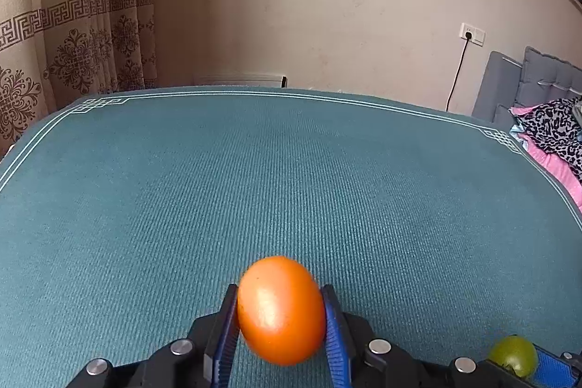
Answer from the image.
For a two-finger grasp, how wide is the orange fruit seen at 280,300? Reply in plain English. The breadth of the orange fruit seen at 280,300 is about 0.033 m.
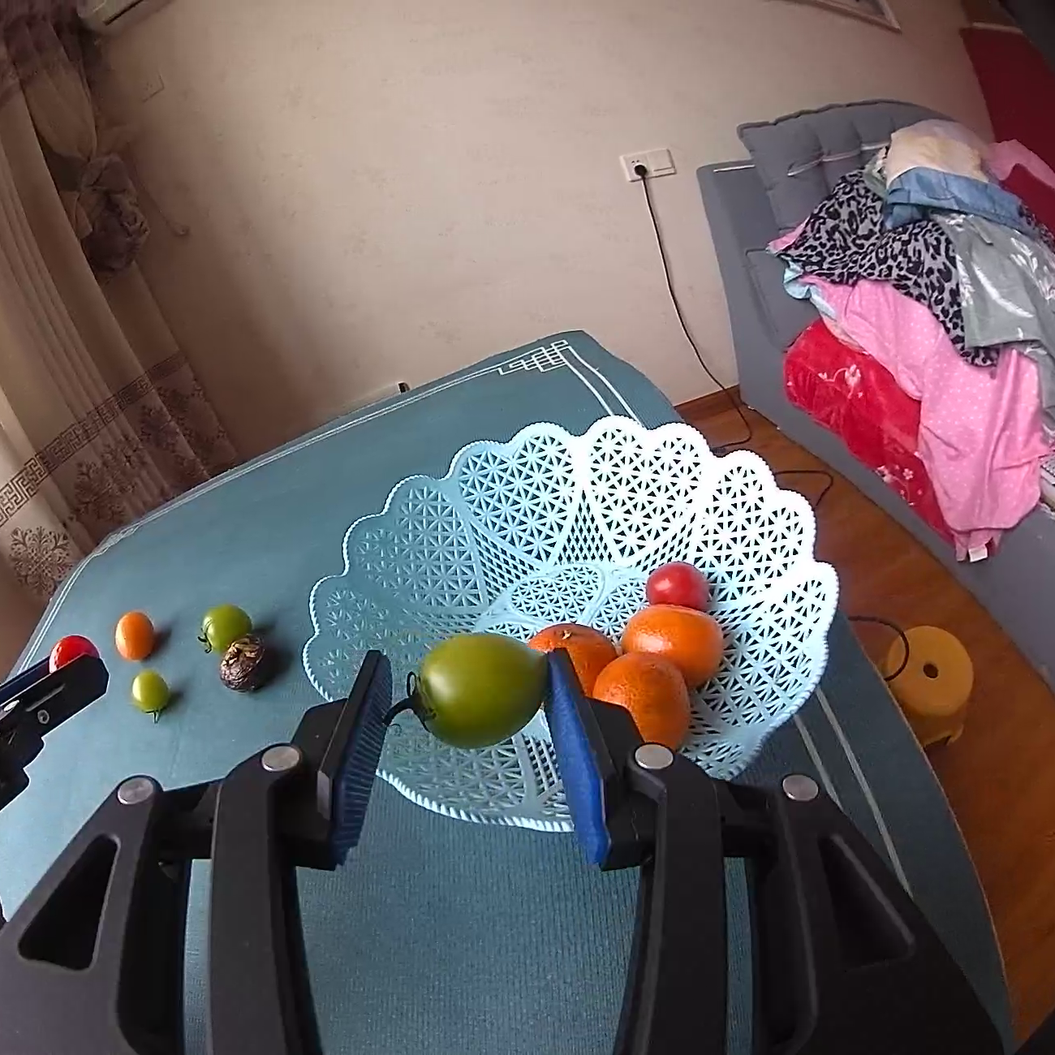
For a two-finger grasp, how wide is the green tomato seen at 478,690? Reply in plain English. The breadth of the green tomato seen at 478,690 is about 0.028 m.
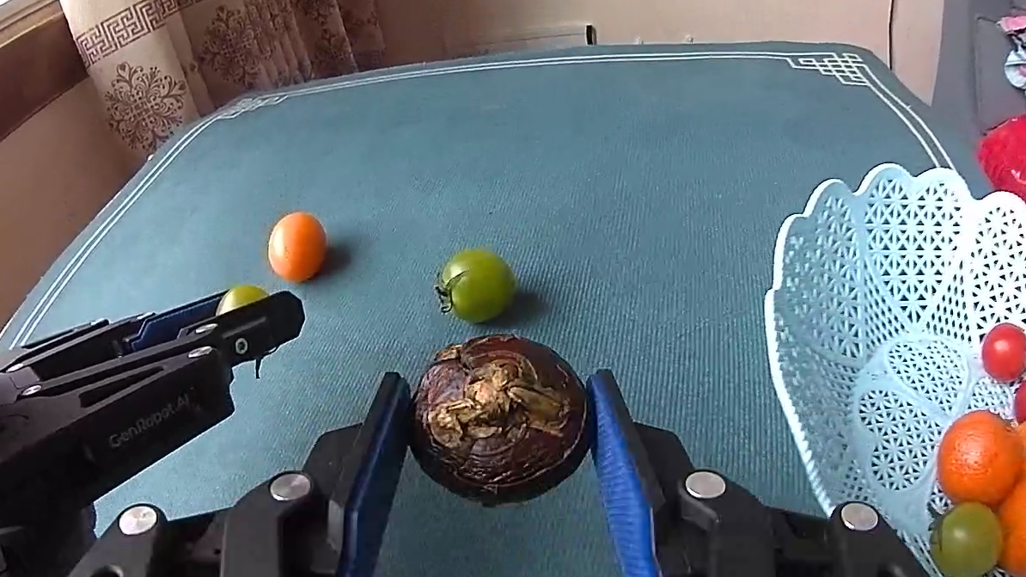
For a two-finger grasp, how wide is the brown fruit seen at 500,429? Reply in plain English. The breadth of the brown fruit seen at 500,429 is about 0.037 m.
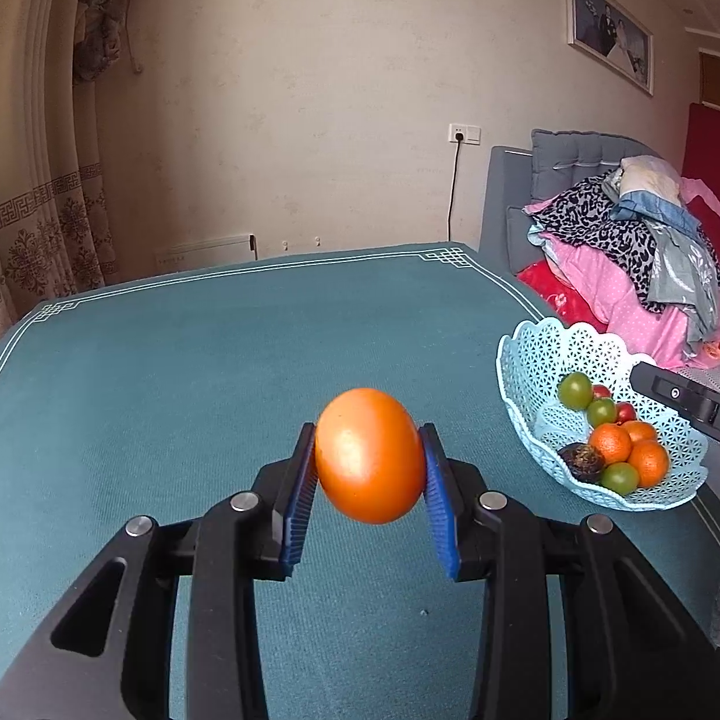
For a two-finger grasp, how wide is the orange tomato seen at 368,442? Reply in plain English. The breadth of the orange tomato seen at 368,442 is about 0.033 m.
